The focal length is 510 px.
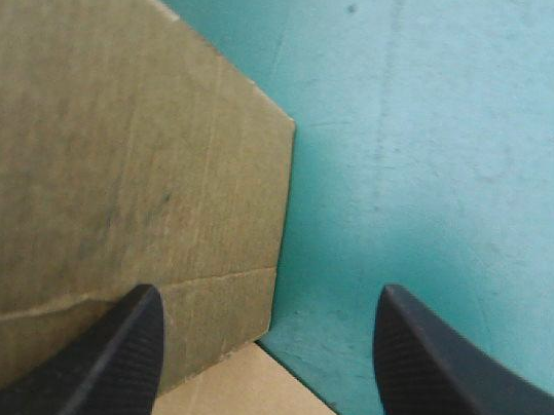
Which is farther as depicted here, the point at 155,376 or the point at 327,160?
the point at 327,160

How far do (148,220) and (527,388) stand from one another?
8.5 cm

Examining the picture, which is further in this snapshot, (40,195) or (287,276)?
(287,276)

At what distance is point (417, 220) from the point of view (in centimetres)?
22.9

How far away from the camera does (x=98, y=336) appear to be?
3.65 inches

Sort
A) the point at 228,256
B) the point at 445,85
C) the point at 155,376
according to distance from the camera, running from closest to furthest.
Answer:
1. the point at 155,376
2. the point at 228,256
3. the point at 445,85

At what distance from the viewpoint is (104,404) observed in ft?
0.274

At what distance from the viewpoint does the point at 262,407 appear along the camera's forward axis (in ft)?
0.781

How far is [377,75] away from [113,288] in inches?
6.63

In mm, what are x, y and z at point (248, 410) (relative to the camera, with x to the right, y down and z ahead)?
(-13, 94, 239)

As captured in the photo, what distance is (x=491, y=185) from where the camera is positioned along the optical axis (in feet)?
0.727

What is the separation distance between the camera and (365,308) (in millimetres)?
232

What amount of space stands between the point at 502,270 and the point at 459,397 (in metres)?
0.157

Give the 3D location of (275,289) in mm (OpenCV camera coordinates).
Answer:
(-1, 39, 243)

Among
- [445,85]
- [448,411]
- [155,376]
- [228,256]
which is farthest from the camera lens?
[445,85]

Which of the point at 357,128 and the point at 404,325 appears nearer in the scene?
the point at 404,325

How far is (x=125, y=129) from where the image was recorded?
0.109m

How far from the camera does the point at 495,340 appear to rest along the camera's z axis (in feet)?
0.715

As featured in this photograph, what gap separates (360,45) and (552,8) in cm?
8.1

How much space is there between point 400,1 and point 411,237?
0.358 feet

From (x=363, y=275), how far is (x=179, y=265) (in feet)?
0.373

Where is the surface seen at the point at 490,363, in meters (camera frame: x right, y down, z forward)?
(0.035, 0.026, 0.087)

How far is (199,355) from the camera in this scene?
16.8 cm
